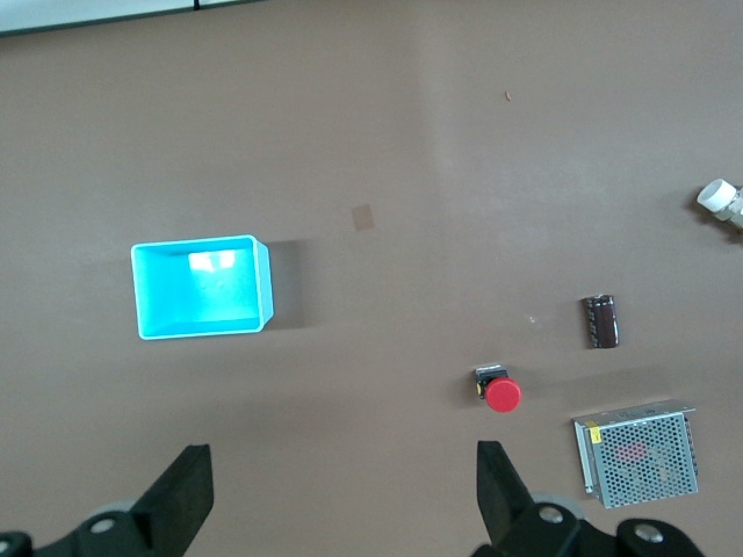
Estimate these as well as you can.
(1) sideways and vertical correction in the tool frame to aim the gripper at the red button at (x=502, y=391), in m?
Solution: right by 0.148 m, down by 0.083 m
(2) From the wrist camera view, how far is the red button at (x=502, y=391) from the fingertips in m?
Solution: approx. 0.360 m
